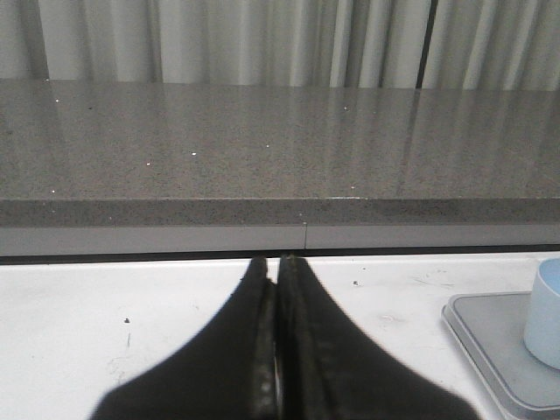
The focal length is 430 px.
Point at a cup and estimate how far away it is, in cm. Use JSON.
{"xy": [544, 315], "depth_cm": 38.0}
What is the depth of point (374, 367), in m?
0.07
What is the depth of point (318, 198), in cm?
56.0
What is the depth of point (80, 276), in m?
0.55
